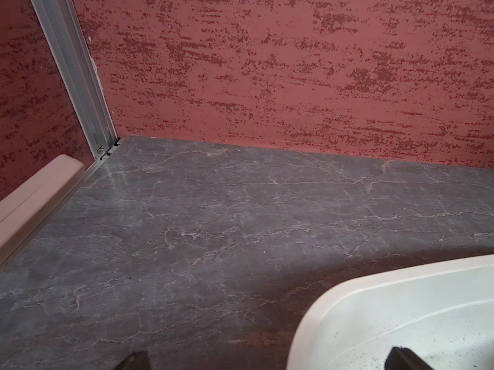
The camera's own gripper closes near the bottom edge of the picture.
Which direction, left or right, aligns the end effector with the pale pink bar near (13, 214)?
Left.
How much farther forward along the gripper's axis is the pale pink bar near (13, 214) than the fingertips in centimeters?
Approximately 16.3cm.
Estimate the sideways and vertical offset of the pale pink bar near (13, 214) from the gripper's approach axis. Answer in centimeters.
25.7cm to the left; 2.1cm down.
